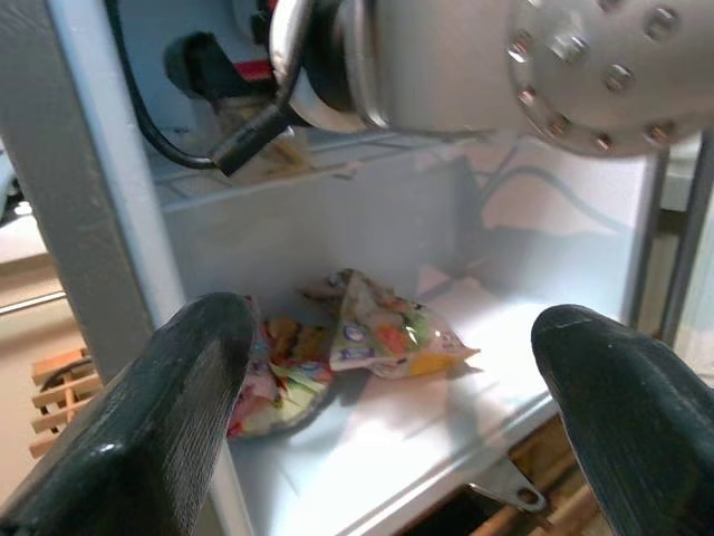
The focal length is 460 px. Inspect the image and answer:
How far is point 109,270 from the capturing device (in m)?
0.151

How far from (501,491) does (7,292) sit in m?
0.538

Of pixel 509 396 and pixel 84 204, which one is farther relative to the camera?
pixel 509 396

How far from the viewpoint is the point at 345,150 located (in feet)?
1.298

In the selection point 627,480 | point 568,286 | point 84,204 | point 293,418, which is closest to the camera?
point 627,480

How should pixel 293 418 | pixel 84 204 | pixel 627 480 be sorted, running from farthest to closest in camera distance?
pixel 293 418 > pixel 84 204 > pixel 627 480

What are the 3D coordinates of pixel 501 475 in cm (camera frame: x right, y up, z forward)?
(10.4, -15.4, 33.6)

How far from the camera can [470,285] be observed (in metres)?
0.513

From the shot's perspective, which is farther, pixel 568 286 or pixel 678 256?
pixel 568 286

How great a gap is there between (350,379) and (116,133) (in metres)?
0.287

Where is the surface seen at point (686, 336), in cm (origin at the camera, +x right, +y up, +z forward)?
(26.7, -5.7, 37.1)

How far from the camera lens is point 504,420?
34.2 cm

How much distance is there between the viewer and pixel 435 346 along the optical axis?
1.200 ft

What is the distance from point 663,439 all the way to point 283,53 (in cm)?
15.9

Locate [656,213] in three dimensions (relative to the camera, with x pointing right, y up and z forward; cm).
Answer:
(23.4, 4.3, 36.0)

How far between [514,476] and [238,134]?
12.08 inches

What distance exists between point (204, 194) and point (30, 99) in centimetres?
14.7

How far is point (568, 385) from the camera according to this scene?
0.290 feet

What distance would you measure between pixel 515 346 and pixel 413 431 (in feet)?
0.445

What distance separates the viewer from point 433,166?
0.479m

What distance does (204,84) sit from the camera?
0.795 ft

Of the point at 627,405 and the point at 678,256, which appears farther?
the point at 678,256

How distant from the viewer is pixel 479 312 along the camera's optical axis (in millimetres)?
465
